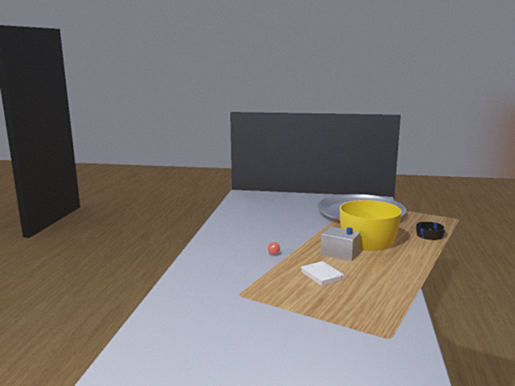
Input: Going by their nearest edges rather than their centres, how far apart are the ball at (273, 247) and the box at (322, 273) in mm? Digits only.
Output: 87
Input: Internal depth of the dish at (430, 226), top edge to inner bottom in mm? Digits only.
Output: 18
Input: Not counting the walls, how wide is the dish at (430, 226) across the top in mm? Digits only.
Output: 62
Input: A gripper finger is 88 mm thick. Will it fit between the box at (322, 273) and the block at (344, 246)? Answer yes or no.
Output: No
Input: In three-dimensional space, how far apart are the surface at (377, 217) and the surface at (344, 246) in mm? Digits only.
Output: 190
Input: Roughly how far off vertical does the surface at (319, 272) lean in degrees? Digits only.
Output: 89
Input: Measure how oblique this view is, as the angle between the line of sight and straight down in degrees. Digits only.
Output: 73
